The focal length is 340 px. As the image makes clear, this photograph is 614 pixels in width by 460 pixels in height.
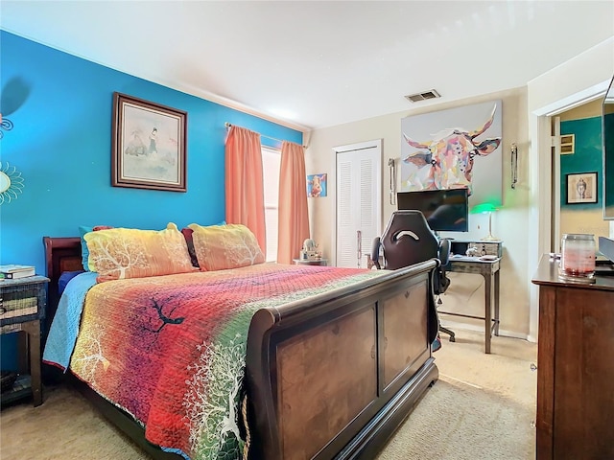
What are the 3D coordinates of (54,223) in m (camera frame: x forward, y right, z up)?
(2.56, -1.91, 0.05)

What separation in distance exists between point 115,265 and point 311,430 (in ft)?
5.65

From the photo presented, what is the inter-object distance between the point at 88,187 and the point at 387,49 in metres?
2.63

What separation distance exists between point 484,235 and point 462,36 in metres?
2.01

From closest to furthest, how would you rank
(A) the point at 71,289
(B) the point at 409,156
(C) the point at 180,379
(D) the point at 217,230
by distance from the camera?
(C) the point at 180,379, (A) the point at 71,289, (D) the point at 217,230, (B) the point at 409,156

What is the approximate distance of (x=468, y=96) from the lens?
365cm

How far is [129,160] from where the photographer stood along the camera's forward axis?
9.84ft

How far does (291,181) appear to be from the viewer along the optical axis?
15.2ft

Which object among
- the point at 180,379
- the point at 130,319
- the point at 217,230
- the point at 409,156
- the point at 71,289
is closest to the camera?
the point at 180,379

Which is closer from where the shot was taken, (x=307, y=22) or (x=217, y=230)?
(x=307, y=22)

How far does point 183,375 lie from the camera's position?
1.30 m

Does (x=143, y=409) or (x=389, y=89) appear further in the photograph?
(x=389, y=89)

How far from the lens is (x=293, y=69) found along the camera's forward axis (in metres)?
2.97

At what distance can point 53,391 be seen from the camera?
2.36 metres

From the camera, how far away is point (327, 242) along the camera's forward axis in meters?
4.89

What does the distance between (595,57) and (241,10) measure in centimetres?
271

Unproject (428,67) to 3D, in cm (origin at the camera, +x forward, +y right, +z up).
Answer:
(296, 106, 142)

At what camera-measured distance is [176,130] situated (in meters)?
3.35

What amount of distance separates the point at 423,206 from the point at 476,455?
2510 millimetres

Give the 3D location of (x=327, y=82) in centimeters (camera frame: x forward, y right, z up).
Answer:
(329, 20, 143)

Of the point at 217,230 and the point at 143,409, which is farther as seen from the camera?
the point at 217,230

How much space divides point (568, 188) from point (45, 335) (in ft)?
17.3

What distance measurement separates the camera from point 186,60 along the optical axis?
2.83 metres
